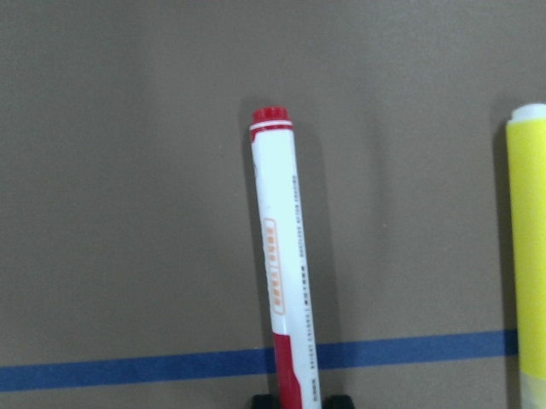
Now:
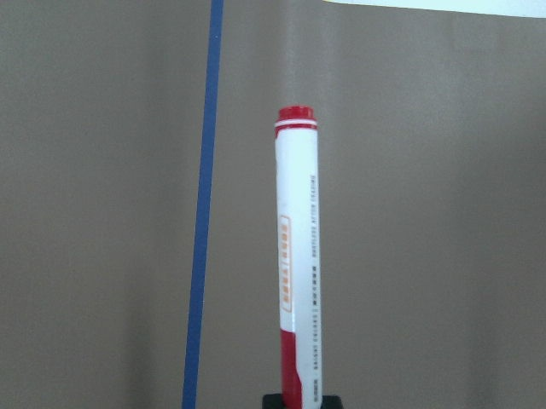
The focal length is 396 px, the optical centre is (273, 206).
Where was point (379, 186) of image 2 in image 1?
out of view
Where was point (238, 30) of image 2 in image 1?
out of view
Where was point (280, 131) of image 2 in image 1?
moved
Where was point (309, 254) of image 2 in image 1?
moved
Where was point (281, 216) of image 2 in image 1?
moved
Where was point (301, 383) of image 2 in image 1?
moved
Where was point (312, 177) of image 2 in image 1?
moved
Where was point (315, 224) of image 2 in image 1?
moved
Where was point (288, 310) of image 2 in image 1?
moved
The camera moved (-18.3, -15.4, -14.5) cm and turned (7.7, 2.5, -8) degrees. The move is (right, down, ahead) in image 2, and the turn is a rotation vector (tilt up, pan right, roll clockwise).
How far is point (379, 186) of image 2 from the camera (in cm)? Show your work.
In image 1: out of view, so can't triangulate
Depth: about 34.1 cm
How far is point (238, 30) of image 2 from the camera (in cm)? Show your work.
In image 1: out of view, so can't triangulate
Depth: about 35.0 cm
